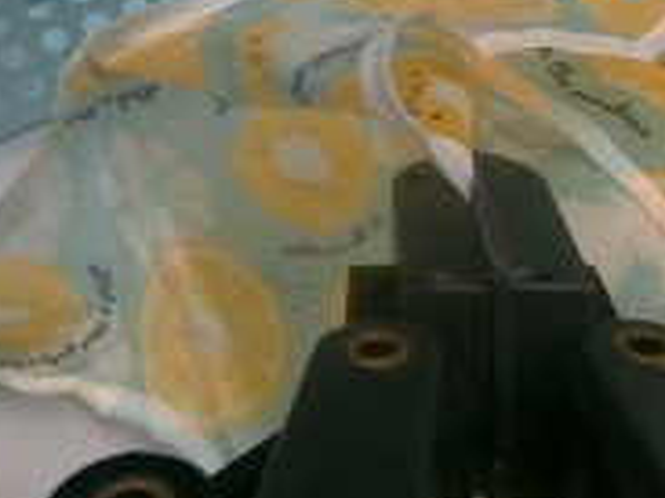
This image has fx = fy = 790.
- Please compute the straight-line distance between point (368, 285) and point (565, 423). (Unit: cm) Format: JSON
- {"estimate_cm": 2.6}
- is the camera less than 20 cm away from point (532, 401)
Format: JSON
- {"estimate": true}
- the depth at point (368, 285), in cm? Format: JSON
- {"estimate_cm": 9.1}
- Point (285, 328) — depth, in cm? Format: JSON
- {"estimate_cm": 22.9}
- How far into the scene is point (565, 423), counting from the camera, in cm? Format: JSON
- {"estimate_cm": 8.0}
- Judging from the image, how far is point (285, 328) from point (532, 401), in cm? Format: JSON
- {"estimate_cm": 15.3}
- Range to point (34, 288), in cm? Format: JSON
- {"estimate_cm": 24.2}
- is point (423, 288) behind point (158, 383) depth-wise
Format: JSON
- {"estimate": false}
